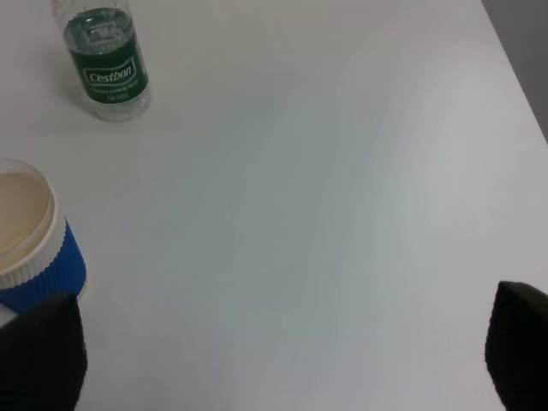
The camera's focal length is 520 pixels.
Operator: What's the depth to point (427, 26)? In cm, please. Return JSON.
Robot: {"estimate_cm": 57.1}
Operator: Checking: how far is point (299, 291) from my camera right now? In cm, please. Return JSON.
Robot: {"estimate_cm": 36.3}
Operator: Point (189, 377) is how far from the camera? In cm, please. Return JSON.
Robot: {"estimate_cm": 32.1}
